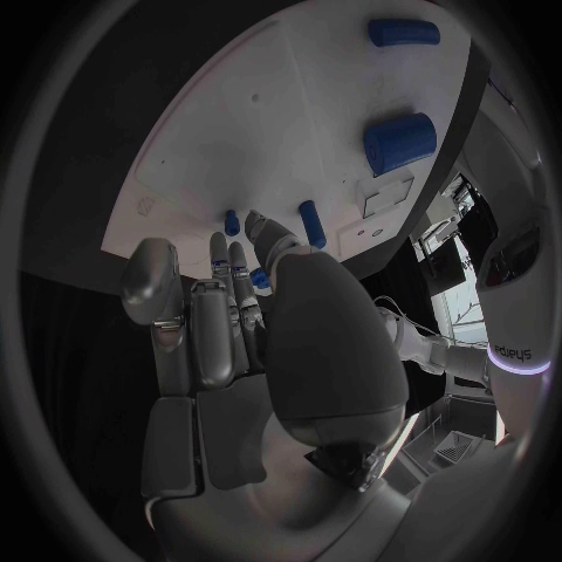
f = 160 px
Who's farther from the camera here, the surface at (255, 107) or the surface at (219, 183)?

The surface at (219, 183).

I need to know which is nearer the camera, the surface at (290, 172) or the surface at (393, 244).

The surface at (290, 172).

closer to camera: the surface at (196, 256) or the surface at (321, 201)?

The surface at (321, 201).

